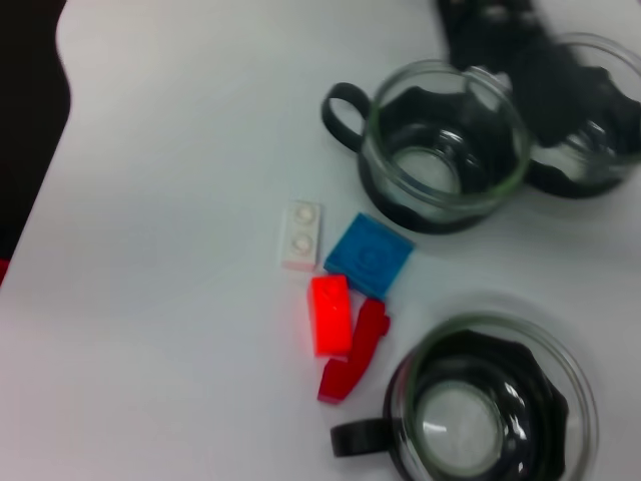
Q1. Please estimate the real-world length of the red block seen at (331, 314), taking its longest visible dimension. (Unit: cm)
A1. 4

Q2. will need to grip the red block seen at (331, 314), how wide is it
(Unit: cm)
A2. 2

Q3. Compute the norm of the vector from the red block seen at (331, 314) to the blue block seen at (370, 256). (Unit: cm)
A3. 4

Q4. How far away does the white block seen at (301, 233) sit from the point where this was shot in cm?
A4. 29

